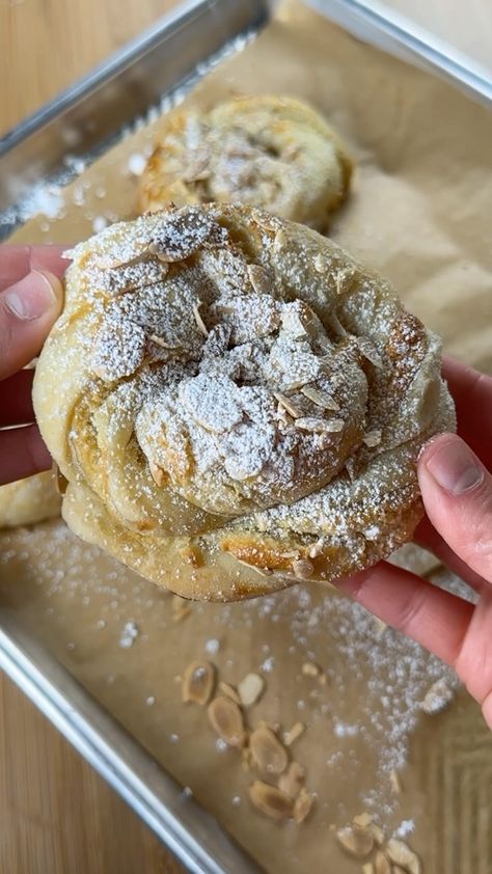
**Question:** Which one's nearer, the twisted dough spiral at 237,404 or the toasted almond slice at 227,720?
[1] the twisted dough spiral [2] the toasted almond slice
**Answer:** 1

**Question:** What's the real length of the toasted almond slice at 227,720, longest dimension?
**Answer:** 1.8 cm.

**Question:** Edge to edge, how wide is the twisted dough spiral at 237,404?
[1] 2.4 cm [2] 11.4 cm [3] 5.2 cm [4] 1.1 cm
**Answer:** 2

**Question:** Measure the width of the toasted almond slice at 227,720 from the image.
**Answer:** 1.1 cm.

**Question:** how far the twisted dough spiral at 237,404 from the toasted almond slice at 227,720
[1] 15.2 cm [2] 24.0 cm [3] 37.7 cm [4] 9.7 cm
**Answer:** 1

